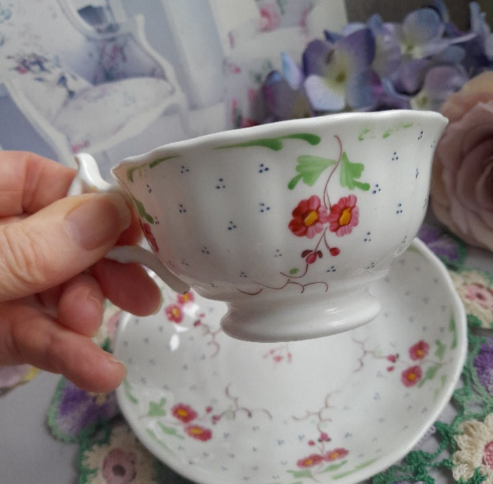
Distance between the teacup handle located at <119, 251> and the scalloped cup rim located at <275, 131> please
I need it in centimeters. Roughly 9.3cm.
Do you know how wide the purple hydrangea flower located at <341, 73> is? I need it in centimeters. About 4.5cm across.
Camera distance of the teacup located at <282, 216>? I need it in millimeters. The depth is 198mm.
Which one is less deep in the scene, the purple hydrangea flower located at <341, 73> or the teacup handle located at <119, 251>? The teacup handle.
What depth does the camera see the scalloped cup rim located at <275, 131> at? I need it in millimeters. 187mm or so.
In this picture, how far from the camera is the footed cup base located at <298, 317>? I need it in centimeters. 22.7cm or so.
